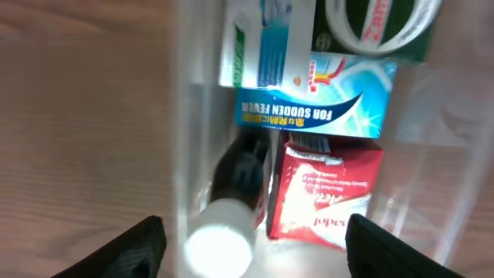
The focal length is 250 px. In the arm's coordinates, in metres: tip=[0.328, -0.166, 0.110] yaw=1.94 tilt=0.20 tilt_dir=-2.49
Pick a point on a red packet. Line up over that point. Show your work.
Red packet: pixel (326, 178)
Spot straight below the gripper: (256, 142)
Offset right in the image ≈ 0.049 m
Offset up in the image ≈ -0.012 m
Image right, in the arm's axes = (cos(yaw), sin(yaw)) = (cos(1.94), sin(1.94)) = (-0.361, 0.933)
Image up, in the arm's axes = (-sin(yaw), cos(yaw)) = (-0.933, -0.361)
Move = offset right × image right + offset up × image up = 0.049 × (-0.361, 0.933) + (-0.012) × (-0.933, -0.361) = (-0.006, 0.050) m
New position = tip + move = (0.328, -0.166) + (-0.006, 0.050) = (0.322, -0.116) m
Distance to move = √((-0.006)² + 0.050²) = 0.050 m
Lined up before moving (within 0.02 m)? 0.050 ≥ 0.02, so no
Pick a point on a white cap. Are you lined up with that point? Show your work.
White cap: pixel (218, 253)
Spot straight below the gripper: (256, 142)
Offset right in the image ≈ -0.012 m
Offset up in the image ≈ -0.016 m
Image right, in the arm's axes = (cos(yaw), sin(yaw)) = (cos(1.94), sin(1.94)) = (-0.361, 0.933)
Image up, in the arm's axes = (-sin(yaw), cos(yaw)) = (-0.933, -0.361)
Move = offset right × image right + offset up × image up = -0.012 × (-0.361, 0.933) + (-0.016) × (-0.933, -0.361) = (0.019, -0.005) m
New position = tip + move = (0.328, -0.166) + (0.019, -0.005) = (0.347, -0.171) m
Distance to move = √(0.019² + (-0.005)²) = 0.01965 m
Lined up (within 0.02 m)? 0.01965 < 0.02, so yes
